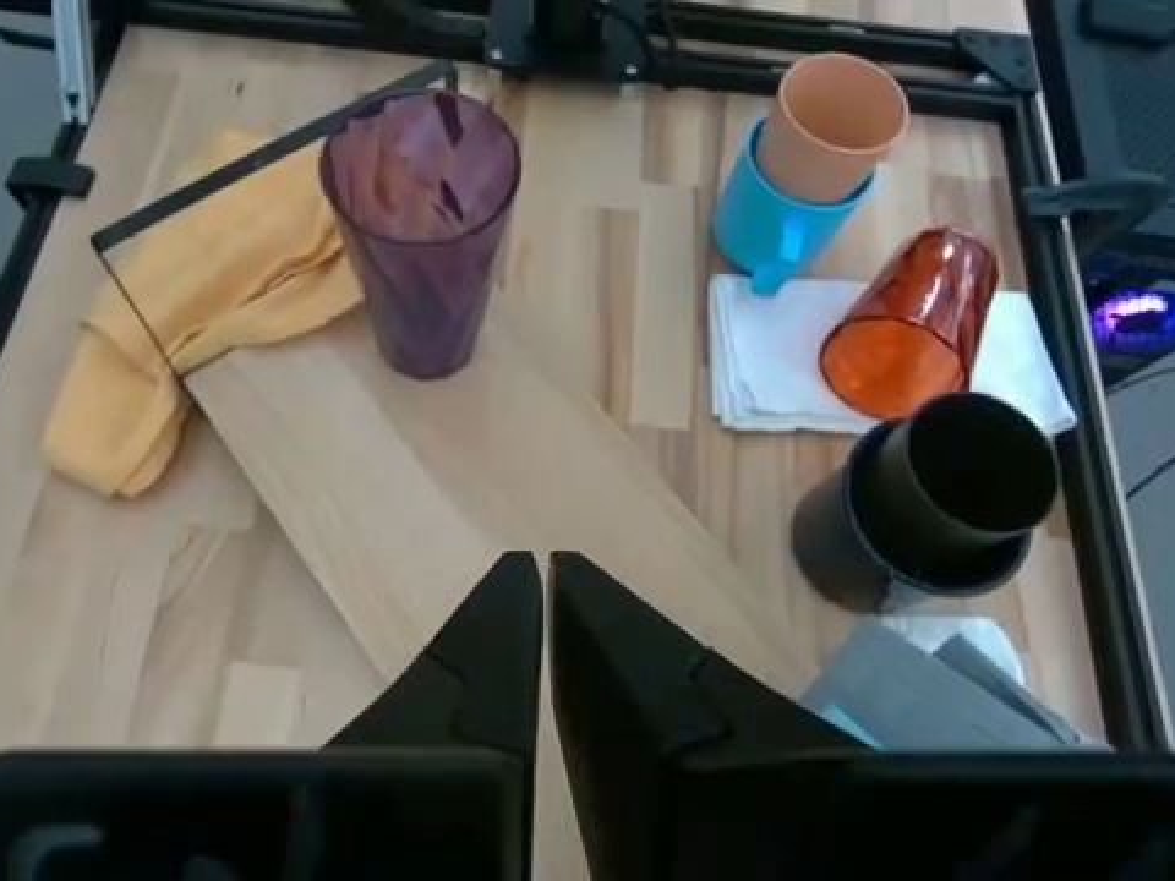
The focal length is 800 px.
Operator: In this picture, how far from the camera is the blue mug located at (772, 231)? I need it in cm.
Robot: 52.0 cm
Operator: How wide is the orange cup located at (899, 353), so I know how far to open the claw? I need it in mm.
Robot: 77 mm
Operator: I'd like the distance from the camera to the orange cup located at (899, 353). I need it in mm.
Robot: 503 mm
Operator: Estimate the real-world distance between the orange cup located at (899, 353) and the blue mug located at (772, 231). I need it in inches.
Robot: 4.4 in
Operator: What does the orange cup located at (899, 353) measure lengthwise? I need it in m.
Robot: 0.133 m
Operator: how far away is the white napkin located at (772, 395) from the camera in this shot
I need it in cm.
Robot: 53.6 cm
